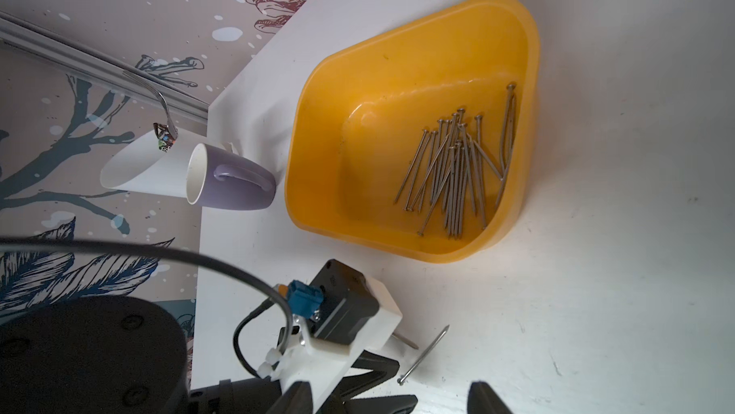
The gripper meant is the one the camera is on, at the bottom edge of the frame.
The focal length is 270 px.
fingertip-to-lilac mug lateral offset ... left 22 centimetres
axial distance tip to the lilac mug ... 30 centimetres
